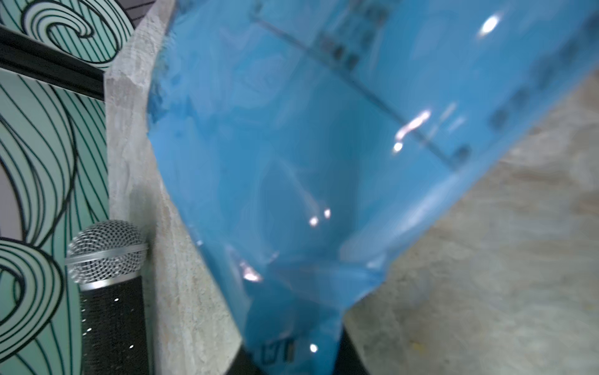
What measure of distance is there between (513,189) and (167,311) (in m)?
0.225

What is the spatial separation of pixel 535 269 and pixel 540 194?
2.2 centimetres

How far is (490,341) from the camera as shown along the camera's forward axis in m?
0.072

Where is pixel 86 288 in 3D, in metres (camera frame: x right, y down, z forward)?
(-0.153, 0.067, 0.154)

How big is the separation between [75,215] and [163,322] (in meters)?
0.204

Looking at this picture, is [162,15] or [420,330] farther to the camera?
[162,15]

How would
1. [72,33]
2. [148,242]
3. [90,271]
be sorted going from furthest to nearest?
[72,33] → [148,242] → [90,271]

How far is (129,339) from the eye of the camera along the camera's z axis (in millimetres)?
159

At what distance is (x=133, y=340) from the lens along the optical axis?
161 millimetres

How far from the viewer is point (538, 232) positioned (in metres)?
0.067

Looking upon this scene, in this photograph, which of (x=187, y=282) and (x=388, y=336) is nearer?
(x=388, y=336)

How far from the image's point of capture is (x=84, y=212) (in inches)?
10.73

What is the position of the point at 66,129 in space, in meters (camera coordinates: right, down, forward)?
(-0.301, -0.075, 0.276)

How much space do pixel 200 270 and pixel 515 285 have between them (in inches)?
6.58

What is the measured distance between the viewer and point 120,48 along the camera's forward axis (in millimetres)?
279

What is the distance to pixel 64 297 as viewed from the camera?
0.698ft

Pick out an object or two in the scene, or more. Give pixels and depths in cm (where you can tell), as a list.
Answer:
- microphone (106, 259): 15.3 cm
- light blue chip bag (291, 146)

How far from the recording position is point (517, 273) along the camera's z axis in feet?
0.227
